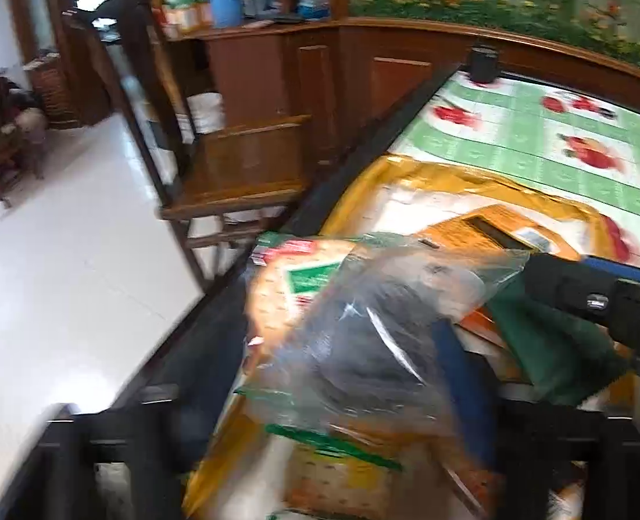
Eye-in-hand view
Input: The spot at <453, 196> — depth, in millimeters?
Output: Depth: 271 mm.
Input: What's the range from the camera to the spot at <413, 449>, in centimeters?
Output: Estimated at 14.8 cm.
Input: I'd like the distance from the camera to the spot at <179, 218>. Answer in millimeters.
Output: It's roughly 813 mm from the lens.
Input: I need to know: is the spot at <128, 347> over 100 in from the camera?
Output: nope
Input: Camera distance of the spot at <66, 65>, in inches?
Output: Close to 91.0 in.
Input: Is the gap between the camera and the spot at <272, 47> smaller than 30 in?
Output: nope
